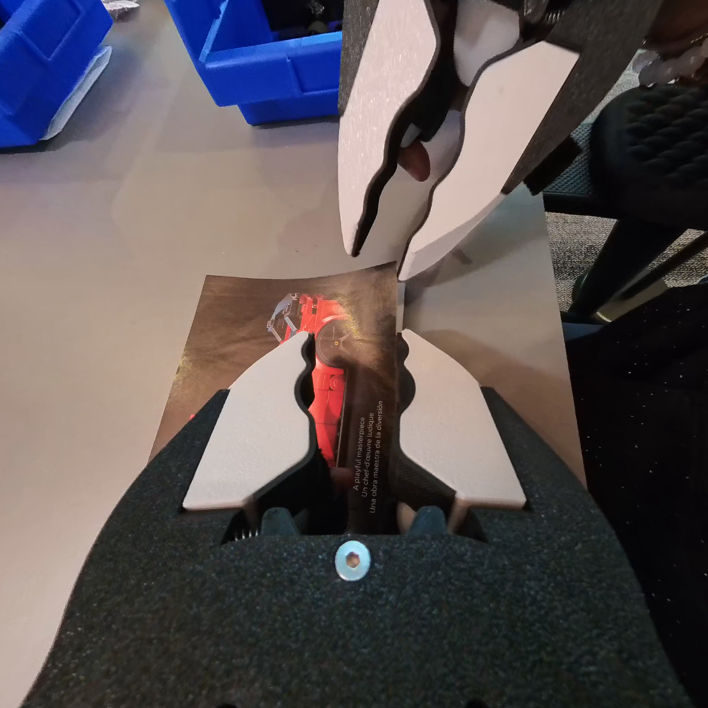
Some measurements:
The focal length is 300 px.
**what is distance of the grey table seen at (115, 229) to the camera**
0.225 m.

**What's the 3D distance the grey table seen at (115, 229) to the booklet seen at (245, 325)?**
About 0.146 m.

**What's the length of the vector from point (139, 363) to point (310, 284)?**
0.115 m or so.

